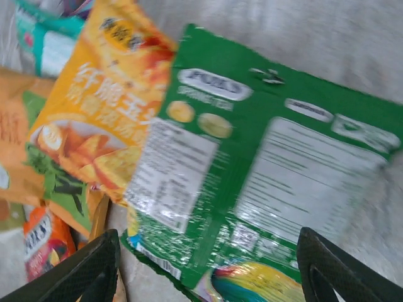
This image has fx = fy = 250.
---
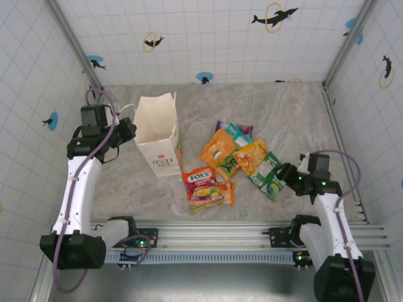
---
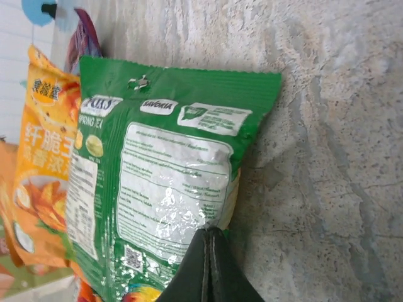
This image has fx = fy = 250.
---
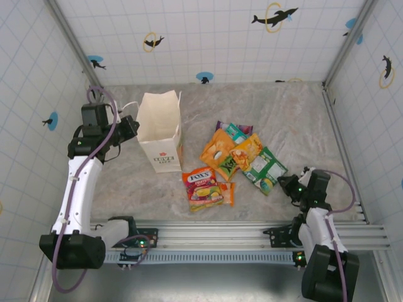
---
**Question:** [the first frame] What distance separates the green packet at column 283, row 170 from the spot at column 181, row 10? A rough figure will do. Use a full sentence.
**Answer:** A straight line from the green packet at column 283, row 170 to the spot at column 181, row 10 would be 15 cm long.

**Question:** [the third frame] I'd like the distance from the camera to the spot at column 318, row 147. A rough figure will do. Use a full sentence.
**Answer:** Seen from the camera, the spot at column 318, row 147 lies at a depth of 8 cm.

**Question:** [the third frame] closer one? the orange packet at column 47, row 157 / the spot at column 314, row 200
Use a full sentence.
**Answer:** Of the orange packet at column 47, row 157 and the spot at column 314, row 200, the lower depth value goes to the spot at column 314, row 200.

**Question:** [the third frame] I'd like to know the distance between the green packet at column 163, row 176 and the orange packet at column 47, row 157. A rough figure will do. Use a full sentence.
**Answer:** Between the green packet at column 163, row 176 and the orange packet at column 47, row 157, the distance is 14 cm.

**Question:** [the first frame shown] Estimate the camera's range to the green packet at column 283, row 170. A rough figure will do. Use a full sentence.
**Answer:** The camera is separated from the green packet at column 283, row 170 by 13 cm.

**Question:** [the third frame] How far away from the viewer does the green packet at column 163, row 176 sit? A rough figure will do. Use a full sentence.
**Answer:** The green packet at column 163, row 176 lies at roughly 10 cm from the camera.

